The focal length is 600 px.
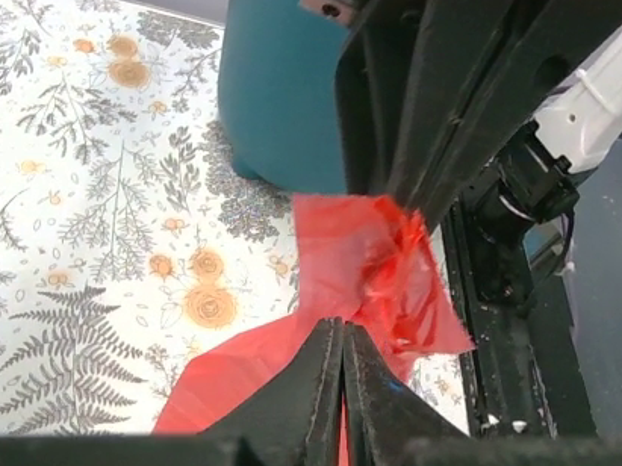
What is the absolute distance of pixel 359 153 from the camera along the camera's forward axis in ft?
0.616

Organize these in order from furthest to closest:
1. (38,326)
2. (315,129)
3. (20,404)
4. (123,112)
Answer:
(123,112)
(315,129)
(38,326)
(20,404)

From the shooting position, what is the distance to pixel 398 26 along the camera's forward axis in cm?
17.3

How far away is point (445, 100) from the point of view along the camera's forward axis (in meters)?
0.146

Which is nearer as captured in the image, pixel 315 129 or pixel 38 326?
pixel 38 326

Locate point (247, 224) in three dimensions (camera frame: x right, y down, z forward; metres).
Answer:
(-0.059, -0.007, 0.567)

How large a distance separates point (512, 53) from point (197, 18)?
0.649 metres

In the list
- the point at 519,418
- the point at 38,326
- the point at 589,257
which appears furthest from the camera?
the point at 589,257

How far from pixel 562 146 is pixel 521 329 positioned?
0.190 meters

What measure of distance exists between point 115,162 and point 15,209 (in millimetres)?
97

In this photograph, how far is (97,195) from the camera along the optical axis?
0.537 metres

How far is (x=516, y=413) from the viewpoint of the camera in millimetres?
536

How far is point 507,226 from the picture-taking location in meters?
0.621

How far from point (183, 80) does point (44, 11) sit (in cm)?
16.0

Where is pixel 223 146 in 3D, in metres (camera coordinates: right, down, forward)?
(-0.088, -0.088, 0.615)

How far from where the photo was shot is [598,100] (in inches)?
19.34

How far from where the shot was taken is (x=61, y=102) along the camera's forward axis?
586 mm

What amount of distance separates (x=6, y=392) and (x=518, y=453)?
0.460 meters

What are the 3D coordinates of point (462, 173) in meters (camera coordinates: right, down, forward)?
(0.040, -0.016, 0.156)

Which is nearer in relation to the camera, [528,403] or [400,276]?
[400,276]

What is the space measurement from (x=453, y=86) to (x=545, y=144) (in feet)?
1.432

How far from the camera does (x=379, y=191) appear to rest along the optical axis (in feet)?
0.560
